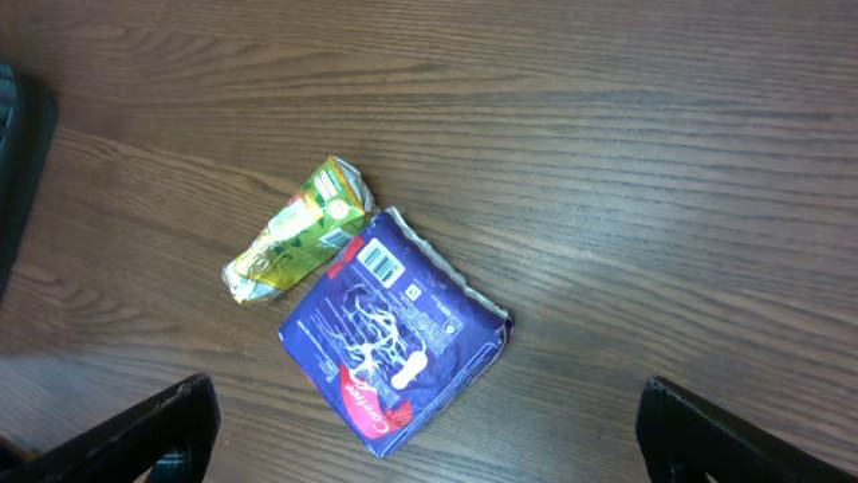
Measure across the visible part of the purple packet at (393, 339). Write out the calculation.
True size ≈ 12.2 cm
Opposite edges: (323, 275), (454, 395)
Size in pixels = √((454 - 323)² + (395 - 275)²) = 178 px
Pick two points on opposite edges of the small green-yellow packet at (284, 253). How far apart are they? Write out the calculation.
True size ≈ 13.5 cm
Opposite edges: (237, 301), (361, 177)
Size in pixels = √((361 - 237)² + (301 - 177)²) = 175 px
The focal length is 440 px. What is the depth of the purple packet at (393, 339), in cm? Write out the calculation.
Distance = focal length · true size / size in pixels = 440 · 12.2 / 178 = 30.2 cm
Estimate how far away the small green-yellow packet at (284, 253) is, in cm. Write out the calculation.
Distance = focal length · true size / size in pixels = 440 · 13.5 / 175 = 33.9 cm
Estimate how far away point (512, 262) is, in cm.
32.5
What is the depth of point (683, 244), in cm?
29.1
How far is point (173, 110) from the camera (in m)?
0.44
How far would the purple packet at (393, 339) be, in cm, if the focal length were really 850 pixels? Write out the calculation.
Distance = focal length · true size / size in pixels = 850 · 12.2 / 178 = 58.3 cm
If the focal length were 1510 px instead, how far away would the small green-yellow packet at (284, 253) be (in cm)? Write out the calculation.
Distance = focal length · true size / size in pixels = 1510 · 13.5 / 175 = 116.5 cm
